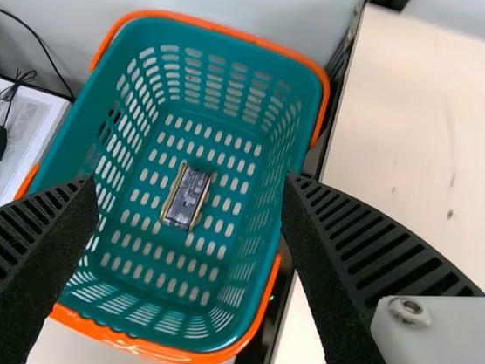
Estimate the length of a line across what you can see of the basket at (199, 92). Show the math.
True size ≈ 39.1 cm
Edges: (117, 346), (216, 26)
Size in the image = √((216 − 117)² + (346 − 26)²) = 335 px
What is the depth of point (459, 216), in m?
0.331
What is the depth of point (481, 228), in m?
0.329
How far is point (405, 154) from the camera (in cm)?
34.8
